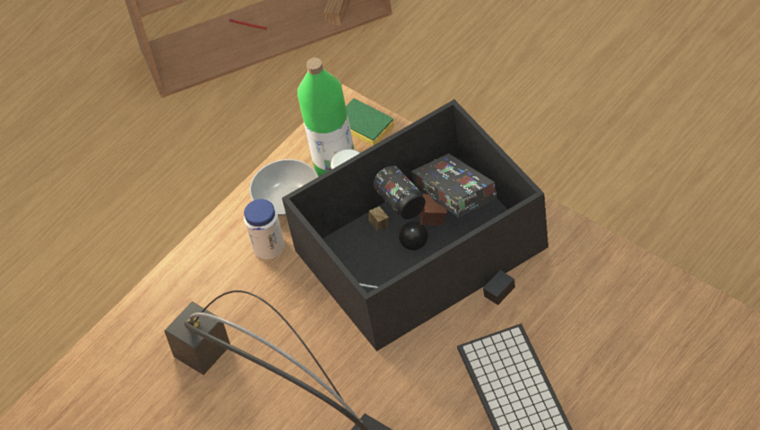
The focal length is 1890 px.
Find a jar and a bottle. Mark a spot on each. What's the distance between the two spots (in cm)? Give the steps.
Jar: pixel (399, 193), depth ≈ 362.9 cm
Bottle: pixel (323, 116), depth ≈ 367.7 cm
Offset in the image plane ≈ 20.9 cm
Depth offset = 367.7 - 362.9 = 4.8 cm
Distance = √(offset in the image plane² + depth offset²) = √(20.9² + 4.8²) = 21.4 cm
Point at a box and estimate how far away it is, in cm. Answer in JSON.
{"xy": [454, 185], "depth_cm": 362.3}
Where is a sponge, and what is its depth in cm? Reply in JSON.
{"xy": [367, 122], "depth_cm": 389.6}
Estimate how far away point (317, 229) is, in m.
3.723
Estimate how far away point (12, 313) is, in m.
4.675
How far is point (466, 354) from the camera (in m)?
3.529
